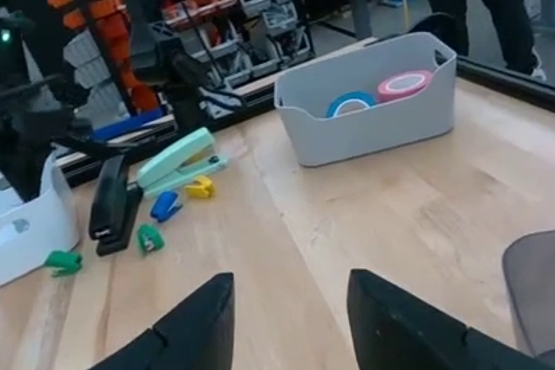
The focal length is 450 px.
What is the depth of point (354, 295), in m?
0.10
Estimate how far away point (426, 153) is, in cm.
47.3
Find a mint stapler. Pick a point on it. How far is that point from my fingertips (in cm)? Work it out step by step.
Where the fingertips would meet: pixel (290, 289), depth ≈ 10.9 cm
Mint stapler: pixel (187, 160), depth ≈ 60.4 cm
Forward = object depth - fingertip depth = 60.4 - 10.9 = 49.5 cm
Right of the fingertips ≈ -9.0 cm
Down from the fingertips ≈ -8.8 cm
Distance = √(forward² + right² + down²) = √(49.5² + (-9.0)² + (-8.8)²) = 51.1 cm
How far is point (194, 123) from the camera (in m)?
0.71
